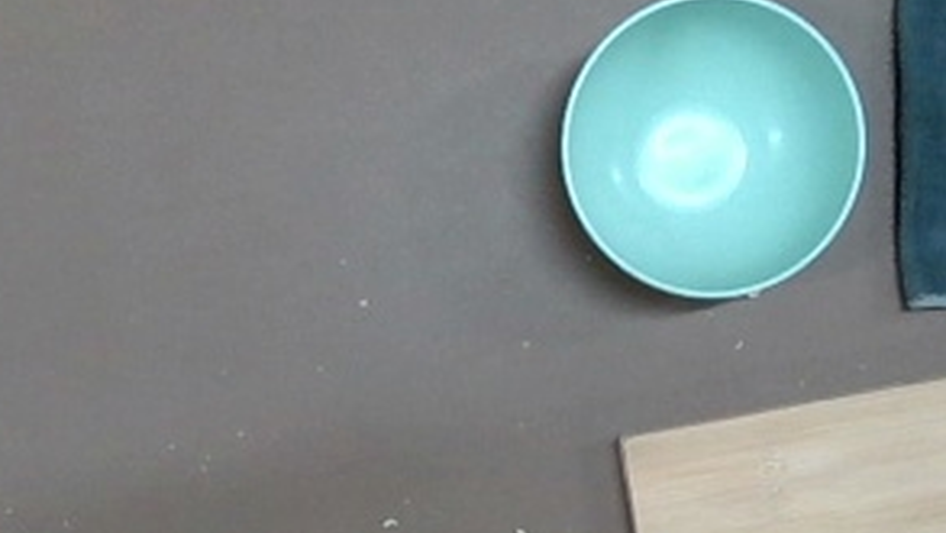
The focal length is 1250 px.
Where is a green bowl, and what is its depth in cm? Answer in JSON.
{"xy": [715, 140], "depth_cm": 58.3}
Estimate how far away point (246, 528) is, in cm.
61.0
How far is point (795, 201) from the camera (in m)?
0.570
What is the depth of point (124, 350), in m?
0.604
